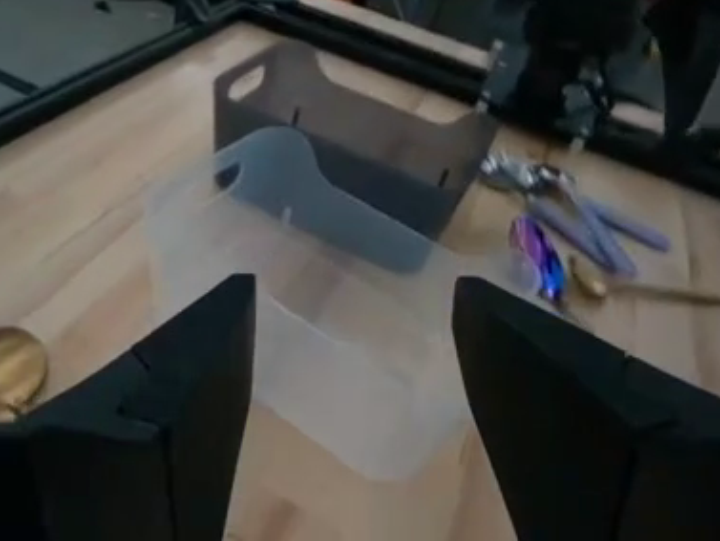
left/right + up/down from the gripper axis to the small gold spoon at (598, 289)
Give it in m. 0.206 meters to the right, 0.162 meters down
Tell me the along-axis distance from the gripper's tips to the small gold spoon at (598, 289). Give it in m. 0.314 meters
